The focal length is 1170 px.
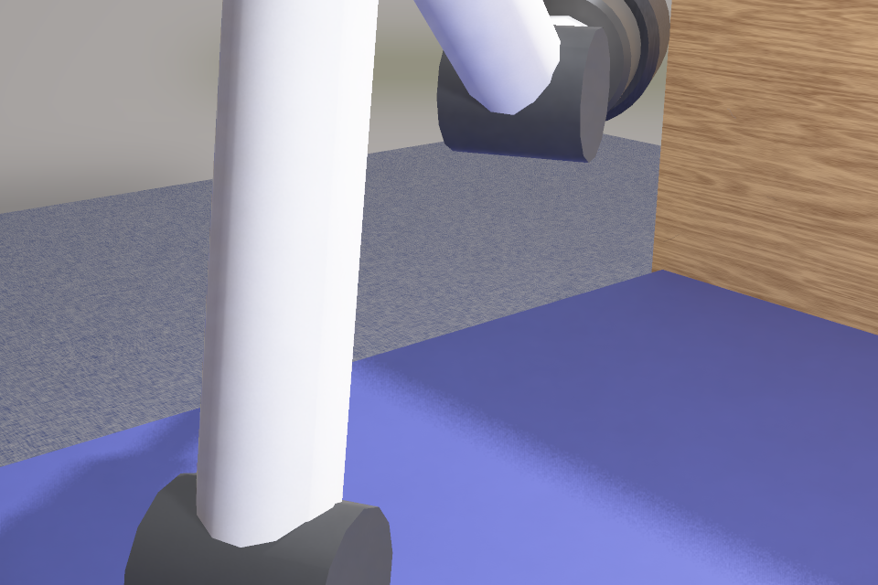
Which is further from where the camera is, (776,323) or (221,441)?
(776,323)

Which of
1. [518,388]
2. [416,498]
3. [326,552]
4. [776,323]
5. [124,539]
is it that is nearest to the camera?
[326,552]

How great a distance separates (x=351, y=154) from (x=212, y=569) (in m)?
0.118

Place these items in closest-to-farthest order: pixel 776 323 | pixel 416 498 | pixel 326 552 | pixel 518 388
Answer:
pixel 326 552 → pixel 416 498 → pixel 518 388 → pixel 776 323

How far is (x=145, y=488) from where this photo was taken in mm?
649

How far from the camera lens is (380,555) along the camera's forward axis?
0.343 metres

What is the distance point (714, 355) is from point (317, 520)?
577 mm

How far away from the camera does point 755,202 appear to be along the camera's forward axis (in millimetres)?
948

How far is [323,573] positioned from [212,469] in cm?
4.2

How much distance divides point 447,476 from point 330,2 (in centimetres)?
41.1

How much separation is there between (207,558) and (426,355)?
1.729 ft

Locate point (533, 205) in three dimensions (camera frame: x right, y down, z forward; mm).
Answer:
(395, -364, 4869)

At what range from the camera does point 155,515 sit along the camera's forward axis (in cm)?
32.7

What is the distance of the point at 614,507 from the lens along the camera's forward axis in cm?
63.5

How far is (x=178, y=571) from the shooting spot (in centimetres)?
31.7

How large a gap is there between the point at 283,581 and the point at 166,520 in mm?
41

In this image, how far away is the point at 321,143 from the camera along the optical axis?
303 millimetres

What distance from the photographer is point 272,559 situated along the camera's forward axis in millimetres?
312

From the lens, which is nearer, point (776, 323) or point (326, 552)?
point (326, 552)

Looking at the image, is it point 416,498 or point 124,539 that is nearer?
point 124,539

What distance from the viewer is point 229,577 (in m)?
0.313

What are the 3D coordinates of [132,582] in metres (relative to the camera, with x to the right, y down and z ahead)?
(-0.084, 0.080, 0.321)

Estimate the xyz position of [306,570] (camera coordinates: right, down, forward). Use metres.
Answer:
(-0.035, 0.074, 0.308)
